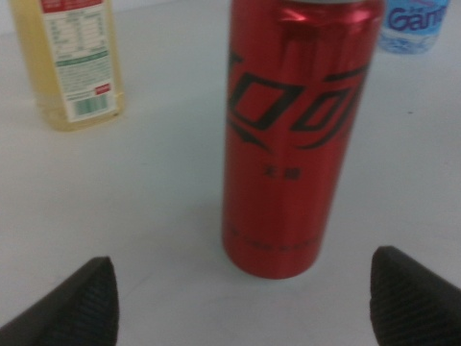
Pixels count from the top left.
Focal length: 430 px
Prompt: how far left or right do the fingers have to go to be in line with the bottle at (x=64, y=27)
Options: left 11.2 cm | right 11.2 cm
Response: left 11.2 cm

Prompt: tell me up or down in the wrist image to point at the red can at (x=302, y=41)
Options: down | up
Response: up

Prompt: Which vertical adjustment, up or down in the camera picture, aims the jaws straight at the bottle at (x=64, y=27)?
Options: up | down
Response: up

Prompt: sideways offset the red can at (x=302, y=41) vs gripper
In cm, please.
Response: Right 2.0 cm

Prompt: Along the approach axis, how far is the red can at (x=302, y=41) ahead of the jaws?
Options: 5.2 cm | 1.3 cm | 2.6 cm
Response: 5.2 cm

Prompt: how far away is the bottle at (x=64, y=27) from the camera in this shot
Options: 97.2 cm | 28.3 cm | 64.4 cm | 42.7 cm
Response: 28.3 cm

